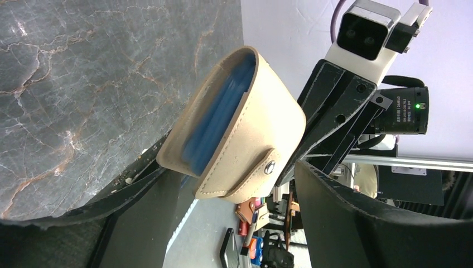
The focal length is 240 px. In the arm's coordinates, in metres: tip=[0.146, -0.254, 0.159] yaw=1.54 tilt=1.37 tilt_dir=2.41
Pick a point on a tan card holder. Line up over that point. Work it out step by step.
Tan card holder: pixel (261, 137)
Where the gripper would land: (237, 164)
Gap right in the image ≈ -0.010 m (measured parallel to the ground, though from here the point appears right of the landing spot)
Gap up in the image ≈ 0.018 m
Image right, in the arm's axes = (cos(yaw), sin(yaw)) = (cos(1.54), sin(1.54)) = (0.031, 1.000)
Image up, in the arm's axes = (-sin(yaw), cos(yaw)) = (-1.000, 0.031)
Move = gap right * image right + gap up * image up = -0.010 * (0.031, 1.000) + 0.018 * (-1.000, 0.031) = (-0.018, -0.009) m
Target = tip + move = (0.146, -0.254) + (-0.018, -0.009) = (0.128, -0.263) m
Length of the move = sqrt((-0.018)^2 + (-0.009)^2) = 0.02012 m
Lined up to begin with (within 0.02 m)? 0.02012 >= 0.02, so no
